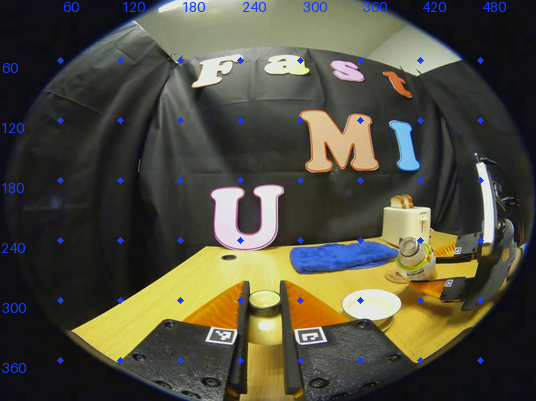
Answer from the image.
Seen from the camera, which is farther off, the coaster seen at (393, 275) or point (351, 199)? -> point (351, 199)
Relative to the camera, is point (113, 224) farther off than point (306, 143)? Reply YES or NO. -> NO
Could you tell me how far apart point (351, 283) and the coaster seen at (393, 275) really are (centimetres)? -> 11.2
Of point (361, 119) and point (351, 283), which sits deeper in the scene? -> point (361, 119)
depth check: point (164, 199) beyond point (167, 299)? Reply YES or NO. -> YES
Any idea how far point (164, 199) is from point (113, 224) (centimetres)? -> 23.9
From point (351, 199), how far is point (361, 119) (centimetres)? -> 45.1
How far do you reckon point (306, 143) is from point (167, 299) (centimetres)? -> 75.6
